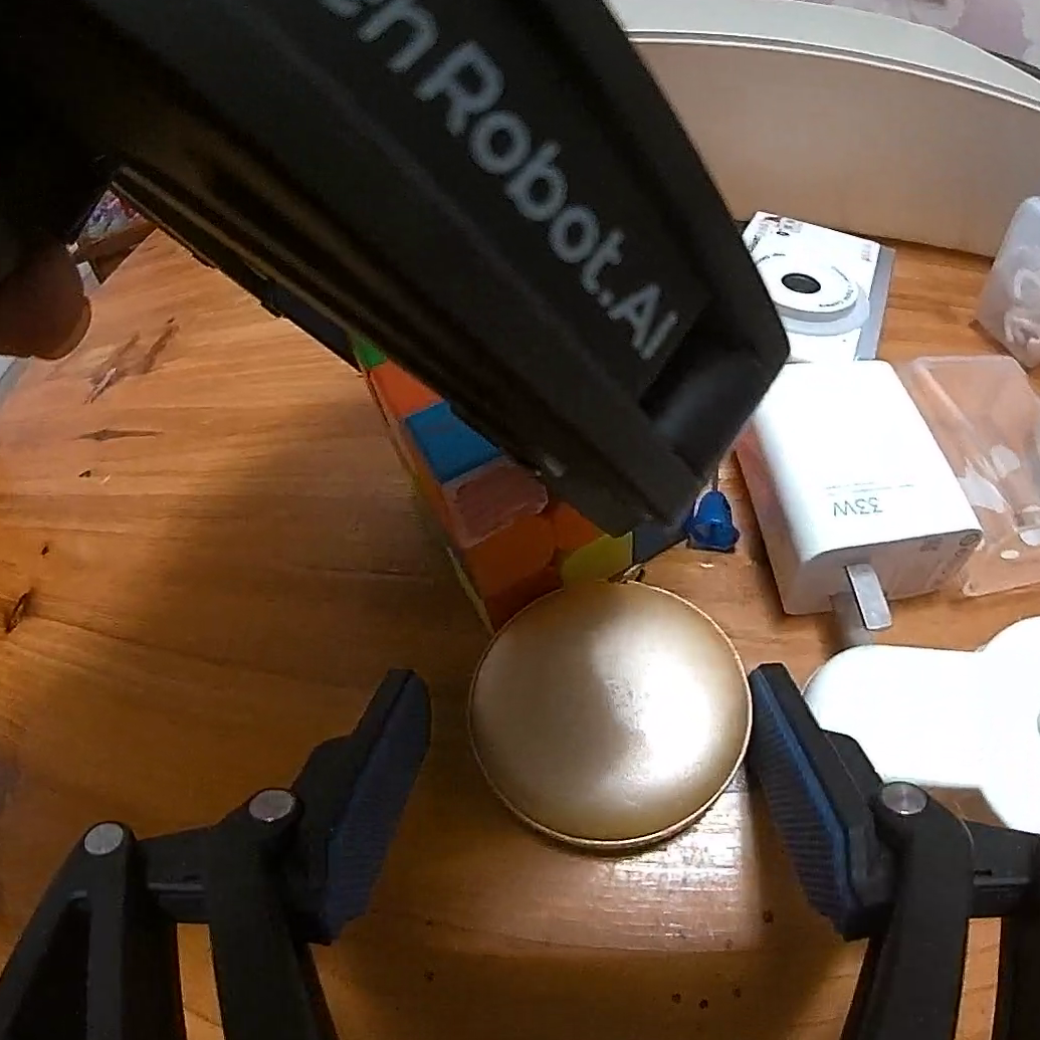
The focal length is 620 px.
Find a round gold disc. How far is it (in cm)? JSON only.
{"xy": [610, 703], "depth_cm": 10.6}
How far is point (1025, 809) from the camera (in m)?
0.082
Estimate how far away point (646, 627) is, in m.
0.113
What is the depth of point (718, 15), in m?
0.311
